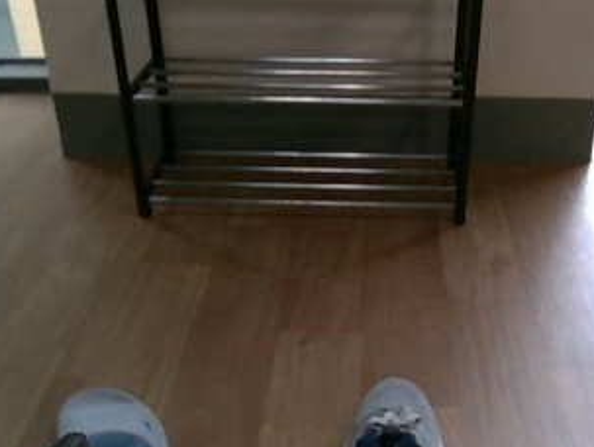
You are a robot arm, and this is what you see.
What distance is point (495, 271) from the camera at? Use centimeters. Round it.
Around 105 centimeters
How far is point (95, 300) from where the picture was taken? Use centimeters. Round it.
Around 103 centimeters
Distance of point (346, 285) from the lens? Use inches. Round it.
Around 41 inches
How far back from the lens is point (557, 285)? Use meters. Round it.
Around 1.02 meters
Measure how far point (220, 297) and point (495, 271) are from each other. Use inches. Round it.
Around 15 inches
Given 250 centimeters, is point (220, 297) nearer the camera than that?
Yes
